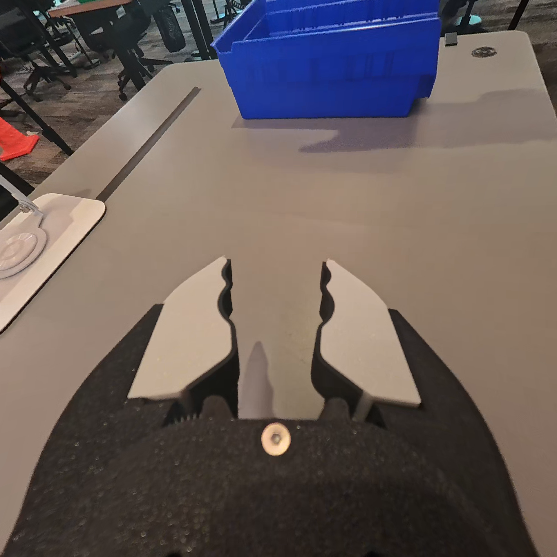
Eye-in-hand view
Prompt: Let me know the depth of the blue bin at pixel x=328, y=75. A rough figure will do. Spell it out.
Response: Three hundred twelve millimetres

Prompt: Let me know the depth of the spot at pixel x=66, y=0. A rough figure will do. Spell it out.
Response: One thousand six hundred fifty-four millimetres

Prompt: Let me know the depth of the grey table at pixel x=392, y=226. A rough figure will do. Spell it out.
Response: Two hundred forty-nine millimetres

Prompt: Let me know the depth of the spot at pixel x=502, y=75. A rough figure will do. Spell it out.
Response: Three hundred forty-five millimetres

Prompt: Let me know the depth of the spot at pixel x=291, y=318. A rough figure will do. Spell it out.
Response: Two hundred nineteen millimetres

Prompt: Let me know the depth of the spot at pixel x=189, y=29. A rough figure will do. Spell it out.
Response: Three thousand two hundred seventy-seven millimetres

Prompt: Checking: how far is the spot at pixel x=232, y=345 from my camera right now? A rough figure will do. Spell it out.
Response: Seventy-four millimetres

Prompt: Need the farther of the spot at pixel x=338, y=133 and the spot at pixel x=229, y=123 from the camera.
Response: The spot at pixel x=229, y=123

